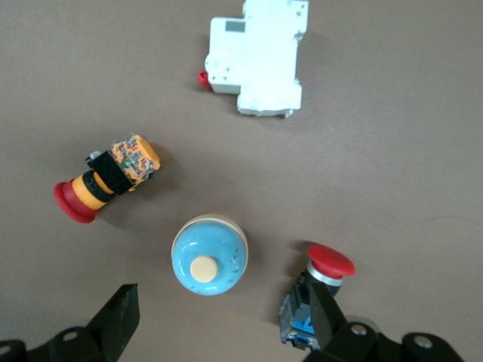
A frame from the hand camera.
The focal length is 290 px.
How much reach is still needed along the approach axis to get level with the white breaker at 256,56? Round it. 5 cm
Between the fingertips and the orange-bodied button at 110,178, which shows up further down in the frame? the fingertips
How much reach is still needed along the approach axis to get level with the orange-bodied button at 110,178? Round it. 6 cm
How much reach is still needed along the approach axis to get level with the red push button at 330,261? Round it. 5 cm
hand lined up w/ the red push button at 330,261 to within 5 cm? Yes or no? no
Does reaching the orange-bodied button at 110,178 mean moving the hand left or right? left
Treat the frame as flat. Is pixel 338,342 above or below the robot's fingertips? below
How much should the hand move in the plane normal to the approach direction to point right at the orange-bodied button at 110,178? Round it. 9 cm left / 6 cm up
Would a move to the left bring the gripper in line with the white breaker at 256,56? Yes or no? no
